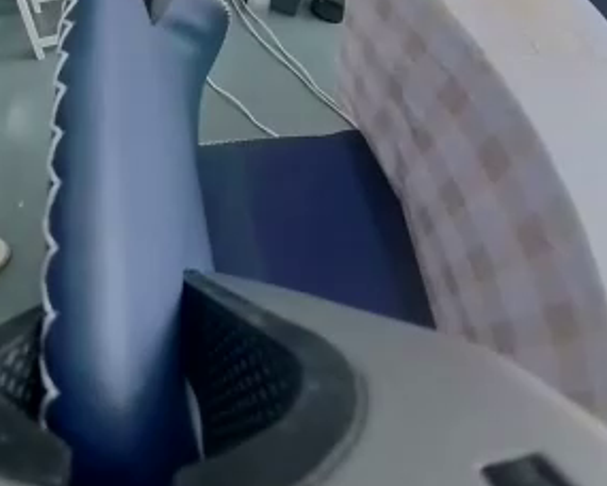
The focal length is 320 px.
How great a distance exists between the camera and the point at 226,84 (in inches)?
41.36

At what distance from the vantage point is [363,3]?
1.210 feet

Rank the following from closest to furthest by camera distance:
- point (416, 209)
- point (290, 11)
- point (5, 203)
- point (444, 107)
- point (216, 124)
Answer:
1. point (444, 107)
2. point (416, 209)
3. point (5, 203)
4. point (216, 124)
5. point (290, 11)

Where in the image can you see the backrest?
(120,152)

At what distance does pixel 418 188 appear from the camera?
0.403m

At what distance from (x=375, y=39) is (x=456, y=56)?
12.9 cm

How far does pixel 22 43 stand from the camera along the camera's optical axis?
734 mm

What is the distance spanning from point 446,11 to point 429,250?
258 millimetres

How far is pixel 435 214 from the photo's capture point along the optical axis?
0.390m

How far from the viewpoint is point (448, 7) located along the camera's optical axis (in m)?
0.277

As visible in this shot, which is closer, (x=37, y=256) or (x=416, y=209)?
(x=416, y=209)

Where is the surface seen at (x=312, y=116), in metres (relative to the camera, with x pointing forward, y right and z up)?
(1.160, 0.051, 0.447)

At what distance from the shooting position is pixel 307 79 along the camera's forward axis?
1197 millimetres

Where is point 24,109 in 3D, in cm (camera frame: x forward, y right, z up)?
(71.4, -88.6, 37.8)

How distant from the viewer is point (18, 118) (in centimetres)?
70.1

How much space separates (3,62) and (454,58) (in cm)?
136.7

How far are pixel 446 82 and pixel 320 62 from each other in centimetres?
110.4

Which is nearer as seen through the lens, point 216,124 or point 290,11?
point 216,124
